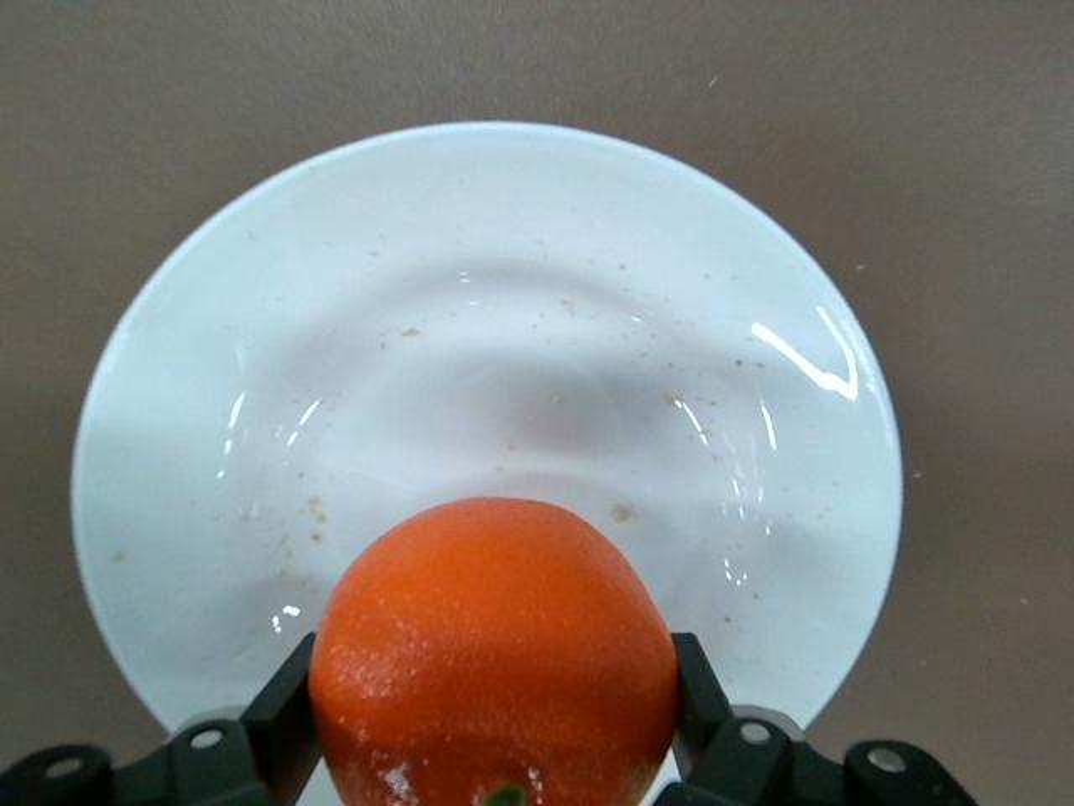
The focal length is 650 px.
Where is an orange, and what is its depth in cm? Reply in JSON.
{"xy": [494, 659], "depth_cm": 11.1}
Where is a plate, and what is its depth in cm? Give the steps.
Pixel: (448, 311)
Endpoints: (79, 427), (892, 421)
Apparent span = √((892 − 79)² + (427 − 421)²) = 813 px
Actual span ≈ 21.6 cm
Depth = focal length × actual span ÷ apparent span = 650 × 21.6 ÷ 813 = 17.3 cm
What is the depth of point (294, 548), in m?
0.21
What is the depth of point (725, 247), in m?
0.17
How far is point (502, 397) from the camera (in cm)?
19.5
